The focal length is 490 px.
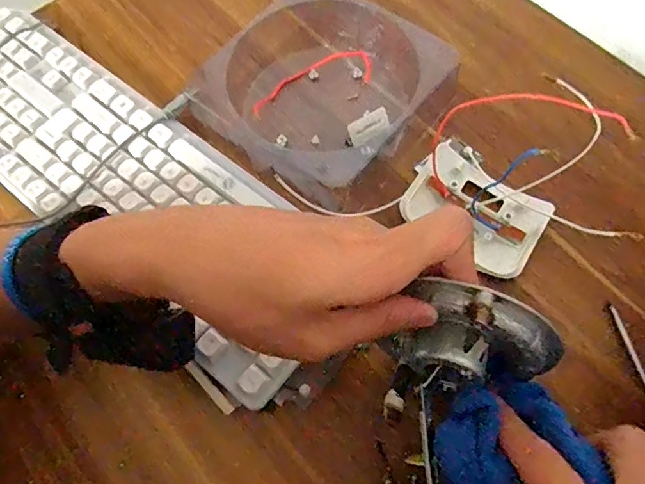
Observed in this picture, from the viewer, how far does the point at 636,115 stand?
395 millimetres

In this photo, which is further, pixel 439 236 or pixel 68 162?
pixel 68 162

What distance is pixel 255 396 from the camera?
310 millimetres

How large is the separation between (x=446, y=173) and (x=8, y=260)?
288 millimetres

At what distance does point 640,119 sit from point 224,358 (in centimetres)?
37.4

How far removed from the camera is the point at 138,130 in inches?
15.65

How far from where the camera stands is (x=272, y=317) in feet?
0.677

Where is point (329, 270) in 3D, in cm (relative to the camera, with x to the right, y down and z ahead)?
(0.3, 1.2, 20.4)

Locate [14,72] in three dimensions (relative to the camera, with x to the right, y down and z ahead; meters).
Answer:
(-0.273, -0.150, 0.430)

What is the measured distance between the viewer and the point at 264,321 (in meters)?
0.207

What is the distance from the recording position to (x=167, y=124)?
1.314ft

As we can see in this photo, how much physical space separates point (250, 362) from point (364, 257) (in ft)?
0.491

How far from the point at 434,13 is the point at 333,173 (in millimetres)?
193

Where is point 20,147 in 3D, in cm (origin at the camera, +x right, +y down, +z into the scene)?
(-24.6, -7.7, 39.6)

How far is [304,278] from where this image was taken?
20.3 centimetres

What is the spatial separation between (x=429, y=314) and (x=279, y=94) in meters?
0.262

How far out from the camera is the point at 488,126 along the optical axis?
387mm

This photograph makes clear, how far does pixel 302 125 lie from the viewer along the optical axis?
0.411 m

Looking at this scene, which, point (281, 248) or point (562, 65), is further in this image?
point (562, 65)

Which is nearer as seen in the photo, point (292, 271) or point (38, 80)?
point (292, 271)

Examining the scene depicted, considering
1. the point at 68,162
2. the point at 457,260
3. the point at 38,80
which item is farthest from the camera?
the point at 38,80

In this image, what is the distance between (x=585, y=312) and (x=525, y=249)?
0.193ft

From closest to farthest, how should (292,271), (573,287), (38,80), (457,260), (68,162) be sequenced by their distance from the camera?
(292,271) < (457,260) < (573,287) < (68,162) < (38,80)
